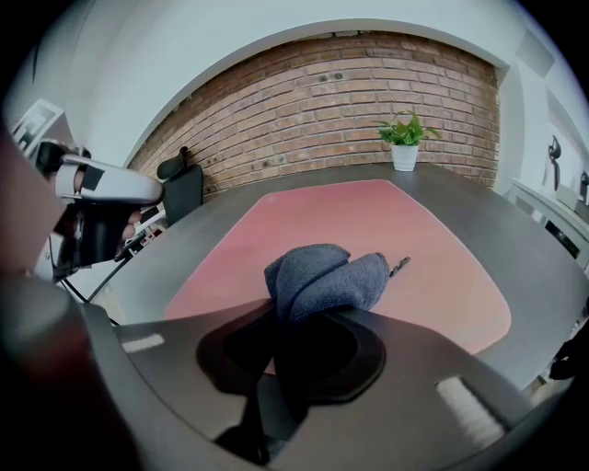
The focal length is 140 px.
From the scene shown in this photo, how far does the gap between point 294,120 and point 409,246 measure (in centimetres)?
71.4

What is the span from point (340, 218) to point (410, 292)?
16.0 centimetres

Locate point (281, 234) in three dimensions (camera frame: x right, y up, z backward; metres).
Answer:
(-0.023, -0.007, -0.240)

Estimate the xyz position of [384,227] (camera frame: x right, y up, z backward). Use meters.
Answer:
(0.137, 0.003, -0.191)

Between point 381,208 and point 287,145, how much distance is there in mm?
603

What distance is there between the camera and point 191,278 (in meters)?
0.19

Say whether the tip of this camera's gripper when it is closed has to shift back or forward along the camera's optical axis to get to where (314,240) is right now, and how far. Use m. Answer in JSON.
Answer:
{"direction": "forward", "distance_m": 0.100}

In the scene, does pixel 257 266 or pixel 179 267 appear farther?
pixel 179 267

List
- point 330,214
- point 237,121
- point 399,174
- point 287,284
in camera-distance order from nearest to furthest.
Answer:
point 287,284, point 330,214, point 399,174, point 237,121

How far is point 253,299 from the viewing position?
144 mm

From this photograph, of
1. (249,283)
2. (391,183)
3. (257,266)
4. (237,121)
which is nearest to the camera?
(249,283)

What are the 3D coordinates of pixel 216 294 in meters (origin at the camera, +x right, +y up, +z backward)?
(-0.100, -0.084, -0.156)

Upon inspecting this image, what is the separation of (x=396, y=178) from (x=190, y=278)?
1.866 feet

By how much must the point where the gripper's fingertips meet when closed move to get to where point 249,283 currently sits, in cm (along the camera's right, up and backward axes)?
(-4.9, -1.4, -5.6)

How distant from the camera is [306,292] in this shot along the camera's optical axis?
0.278ft

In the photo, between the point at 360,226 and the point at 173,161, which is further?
the point at 173,161

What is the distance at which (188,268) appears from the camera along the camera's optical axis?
0.21 m

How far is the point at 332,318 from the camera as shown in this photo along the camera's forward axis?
69 millimetres

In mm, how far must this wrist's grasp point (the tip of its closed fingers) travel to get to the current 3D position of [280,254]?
93

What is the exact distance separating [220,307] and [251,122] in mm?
824

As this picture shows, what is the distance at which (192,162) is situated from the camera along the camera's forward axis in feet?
2.65

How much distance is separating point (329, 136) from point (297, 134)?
0.518 ft

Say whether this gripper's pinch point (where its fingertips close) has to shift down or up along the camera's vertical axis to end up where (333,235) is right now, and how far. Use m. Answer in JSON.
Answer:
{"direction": "up", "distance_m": 0.044}

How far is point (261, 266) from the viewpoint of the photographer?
0.18 m

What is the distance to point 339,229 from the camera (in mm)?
215

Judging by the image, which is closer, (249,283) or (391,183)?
(249,283)

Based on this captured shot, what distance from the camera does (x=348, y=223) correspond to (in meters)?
0.22
